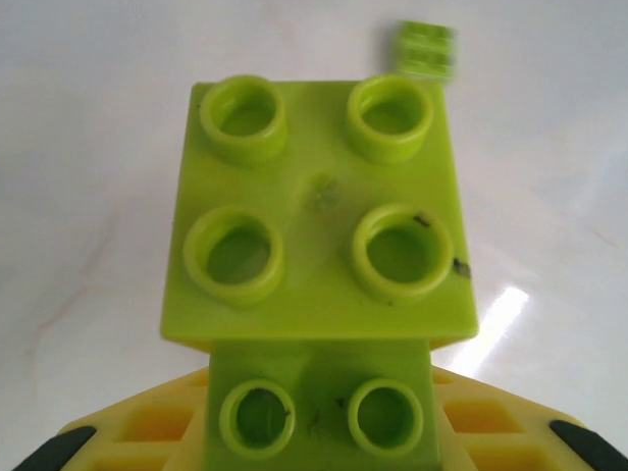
In this image, the depth of the point at <145, 179> is roughly 21.0 cm.
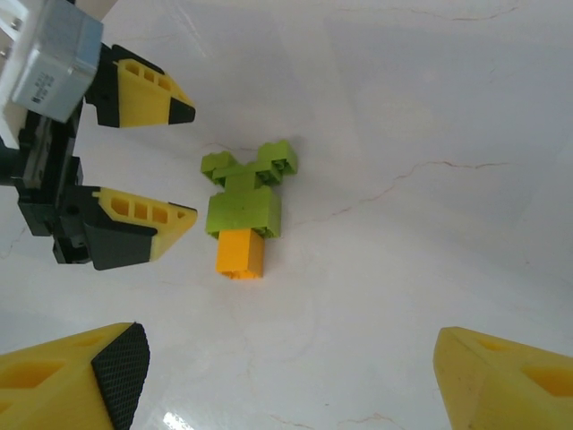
In this image, the depth of the point at <64, 103> is roughly 17.3 cm.
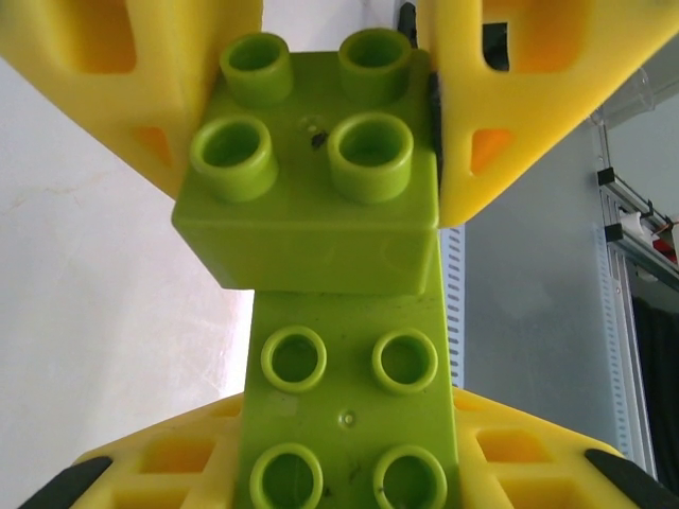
In this image, the depth of the point at <593, 435> is roughly 55.6 cm.
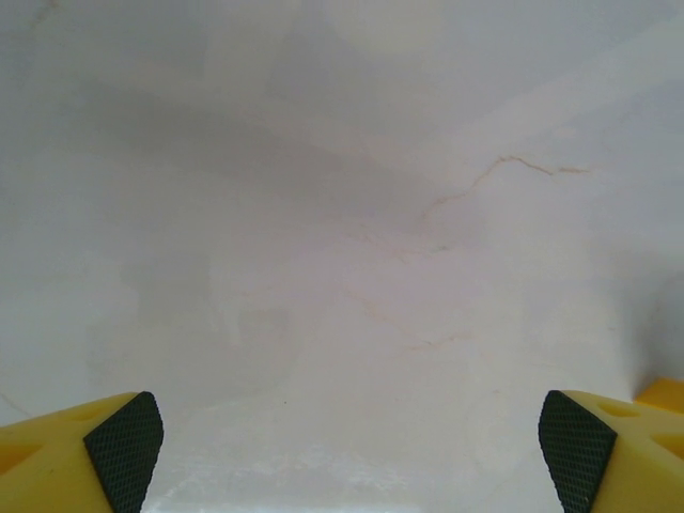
In this image, the depth of the point at <359, 198> is roughly 20.1 cm.
